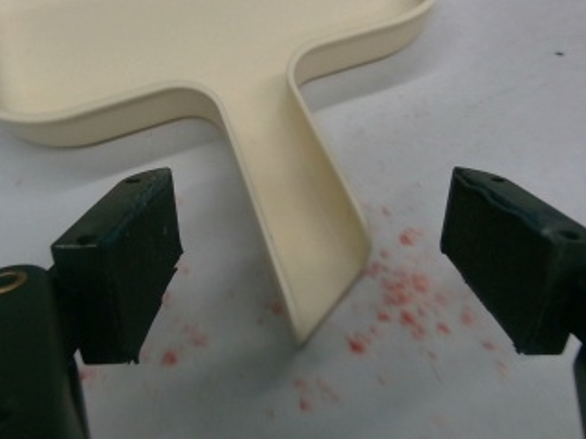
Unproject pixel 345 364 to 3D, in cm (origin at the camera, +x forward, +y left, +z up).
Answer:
(11.1, -1.5, -4.1)

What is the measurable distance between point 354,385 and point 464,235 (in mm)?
50

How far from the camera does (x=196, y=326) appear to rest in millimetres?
115

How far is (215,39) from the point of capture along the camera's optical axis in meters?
0.157

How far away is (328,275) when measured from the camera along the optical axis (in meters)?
0.121

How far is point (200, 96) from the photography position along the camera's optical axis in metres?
0.125

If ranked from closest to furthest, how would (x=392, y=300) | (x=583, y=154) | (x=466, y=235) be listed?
(x=466, y=235), (x=392, y=300), (x=583, y=154)

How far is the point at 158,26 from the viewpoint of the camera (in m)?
0.159

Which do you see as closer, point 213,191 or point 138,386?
point 138,386

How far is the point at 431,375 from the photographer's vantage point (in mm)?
111

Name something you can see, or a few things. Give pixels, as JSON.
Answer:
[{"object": "dustpan", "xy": [178, 74]}]

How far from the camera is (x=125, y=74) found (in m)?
0.150

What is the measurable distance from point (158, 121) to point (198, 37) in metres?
0.044

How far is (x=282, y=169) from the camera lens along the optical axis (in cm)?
13.5

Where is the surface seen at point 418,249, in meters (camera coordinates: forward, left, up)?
(0.125, -0.039, -0.009)

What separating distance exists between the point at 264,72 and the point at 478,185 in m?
0.092

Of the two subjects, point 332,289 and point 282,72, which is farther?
point 282,72

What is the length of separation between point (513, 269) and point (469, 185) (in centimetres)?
2.3
